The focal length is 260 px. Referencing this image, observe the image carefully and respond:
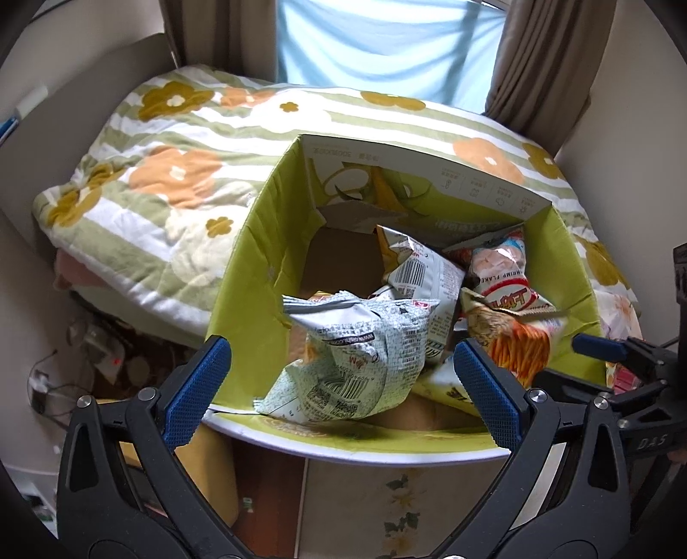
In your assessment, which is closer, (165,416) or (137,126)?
(165,416)

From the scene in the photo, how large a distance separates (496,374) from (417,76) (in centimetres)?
140.2

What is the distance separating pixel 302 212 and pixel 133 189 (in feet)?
1.773

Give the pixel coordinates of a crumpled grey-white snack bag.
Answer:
(356, 352)

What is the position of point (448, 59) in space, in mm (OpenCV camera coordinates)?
(513, -1001, 927)

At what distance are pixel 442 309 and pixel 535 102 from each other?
142.4 cm

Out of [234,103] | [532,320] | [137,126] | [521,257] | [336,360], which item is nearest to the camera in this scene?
[336,360]

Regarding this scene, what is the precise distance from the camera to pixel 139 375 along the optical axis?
2.376ft

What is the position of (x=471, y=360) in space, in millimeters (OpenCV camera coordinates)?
(50, 37, 89)

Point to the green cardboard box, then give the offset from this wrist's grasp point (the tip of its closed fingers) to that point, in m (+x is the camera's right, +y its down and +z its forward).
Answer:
(253, 275), offset (-0.065, -0.027, 0.052)

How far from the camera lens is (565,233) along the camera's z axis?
221 mm

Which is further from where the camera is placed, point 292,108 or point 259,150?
point 292,108

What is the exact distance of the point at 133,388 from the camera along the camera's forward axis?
68.6 cm

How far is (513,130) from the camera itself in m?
1.059

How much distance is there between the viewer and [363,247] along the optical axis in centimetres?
31.9

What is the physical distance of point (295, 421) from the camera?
157 millimetres

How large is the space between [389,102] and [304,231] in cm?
93.2

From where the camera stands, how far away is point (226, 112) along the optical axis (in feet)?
2.612

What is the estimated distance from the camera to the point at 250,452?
7.32 inches
